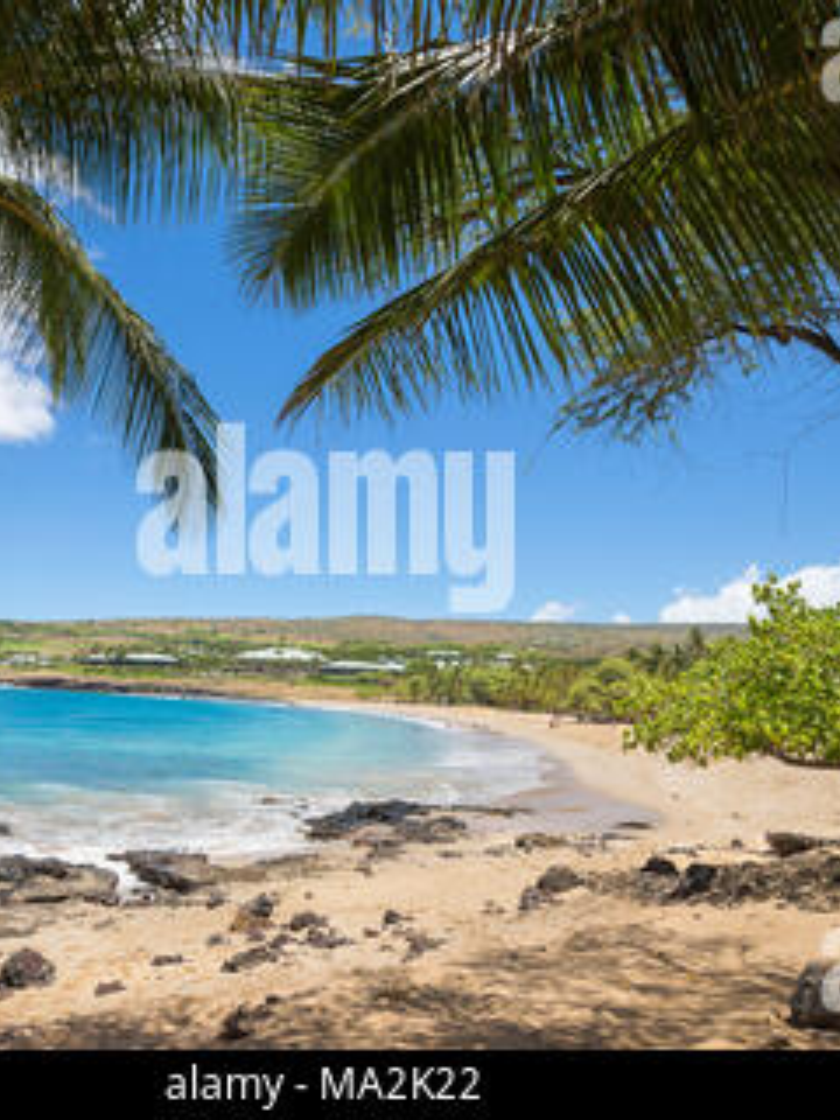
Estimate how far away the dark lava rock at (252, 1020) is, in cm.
444.9
